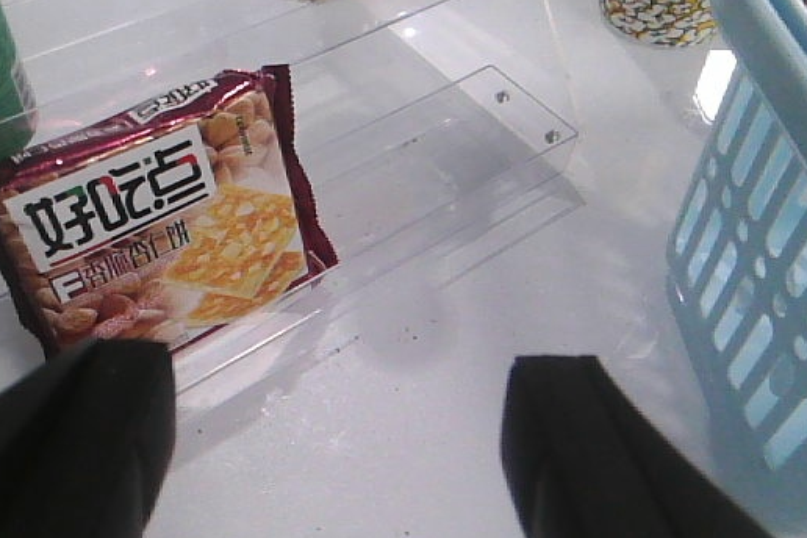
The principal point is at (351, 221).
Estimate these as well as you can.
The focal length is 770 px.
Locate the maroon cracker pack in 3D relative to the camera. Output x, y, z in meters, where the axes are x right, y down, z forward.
(-0.083, 0.001, 0.326)
